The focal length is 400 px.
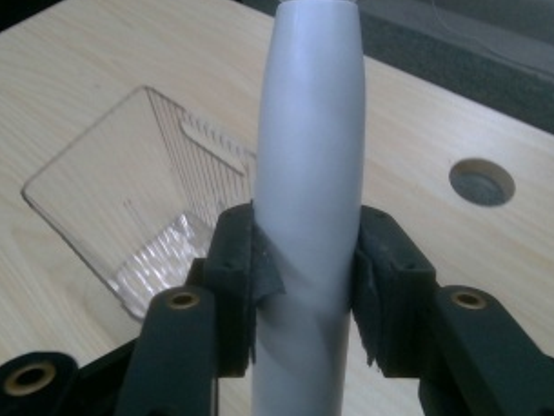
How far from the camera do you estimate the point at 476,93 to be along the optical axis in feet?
4.128

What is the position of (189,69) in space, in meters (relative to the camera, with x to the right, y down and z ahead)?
(-0.093, -0.146, 0.415)

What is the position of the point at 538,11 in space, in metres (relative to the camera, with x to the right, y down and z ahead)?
(0.908, -0.682, 1.391)

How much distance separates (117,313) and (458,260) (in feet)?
0.801

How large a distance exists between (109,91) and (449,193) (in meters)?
0.339

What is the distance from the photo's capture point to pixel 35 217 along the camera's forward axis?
318 mm

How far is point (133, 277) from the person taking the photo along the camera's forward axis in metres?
0.285

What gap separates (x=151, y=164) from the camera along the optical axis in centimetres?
26.1

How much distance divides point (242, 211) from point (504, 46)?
154.6 cm

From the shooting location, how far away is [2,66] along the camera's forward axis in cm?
43.4

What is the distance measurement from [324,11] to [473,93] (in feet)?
4.464

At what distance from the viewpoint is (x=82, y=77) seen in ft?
1.369

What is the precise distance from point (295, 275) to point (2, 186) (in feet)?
1.158

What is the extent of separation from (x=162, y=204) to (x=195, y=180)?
0.044 m

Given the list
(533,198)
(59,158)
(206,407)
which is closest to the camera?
(206,407)

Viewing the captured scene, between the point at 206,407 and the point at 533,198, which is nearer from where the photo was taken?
the point at 206,407

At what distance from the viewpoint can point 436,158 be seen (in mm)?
338

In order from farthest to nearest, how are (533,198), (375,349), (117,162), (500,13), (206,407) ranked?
1. (500,13)
2. (533,198)
3. (117,162)
4. (375,349)
5. (206,407)

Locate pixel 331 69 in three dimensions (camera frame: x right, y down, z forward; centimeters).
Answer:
(1.1, -2.9, 8.3)

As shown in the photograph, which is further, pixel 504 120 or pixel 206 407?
pixel 504 120

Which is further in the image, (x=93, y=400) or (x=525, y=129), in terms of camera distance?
(x=525, y=129)

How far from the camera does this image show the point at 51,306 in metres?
0.275

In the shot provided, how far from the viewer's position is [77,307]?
274mm
